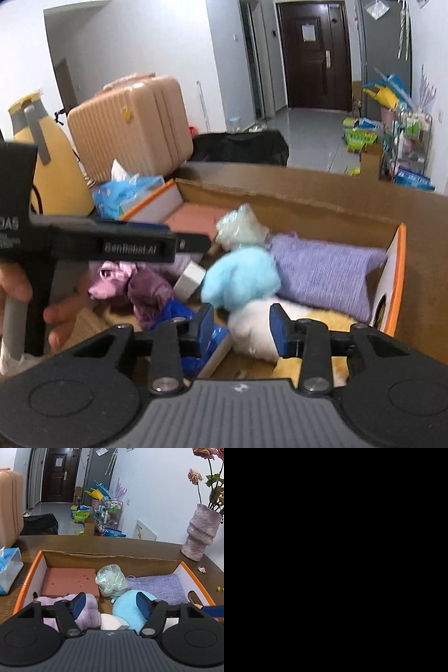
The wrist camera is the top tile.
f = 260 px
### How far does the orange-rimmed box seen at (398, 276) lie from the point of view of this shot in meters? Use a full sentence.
Seen from the camera, the orange-rimmed box seen at (398, 276) lies at a depth of 0.171 m.

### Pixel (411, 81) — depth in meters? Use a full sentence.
Relative to the camera, pixel (411, 81) sits at a depth of 1.742 m.

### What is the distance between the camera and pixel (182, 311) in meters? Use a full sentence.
The distance from the camera to pixel (182, 311) comes out to 0.233 m.

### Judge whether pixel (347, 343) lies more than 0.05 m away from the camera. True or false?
true

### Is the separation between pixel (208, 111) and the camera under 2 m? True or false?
false

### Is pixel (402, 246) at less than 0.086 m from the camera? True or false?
false

